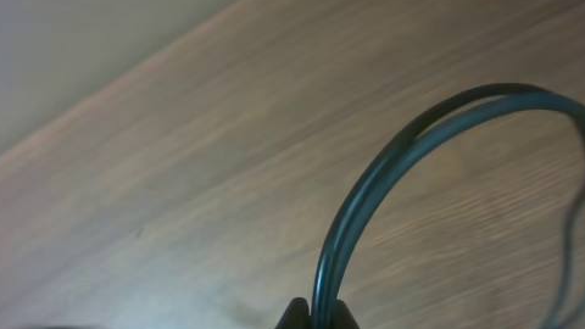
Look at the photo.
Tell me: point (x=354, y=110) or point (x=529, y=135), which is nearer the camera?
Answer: point (x=529, y=135)
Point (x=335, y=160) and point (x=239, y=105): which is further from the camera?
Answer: point (x=239, y=105)
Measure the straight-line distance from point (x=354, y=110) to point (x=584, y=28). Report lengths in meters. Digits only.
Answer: 0.19
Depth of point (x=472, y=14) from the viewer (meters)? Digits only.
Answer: 0.34
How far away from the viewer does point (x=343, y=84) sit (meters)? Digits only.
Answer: 0.37
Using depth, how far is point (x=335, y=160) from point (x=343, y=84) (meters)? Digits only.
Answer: 0.08
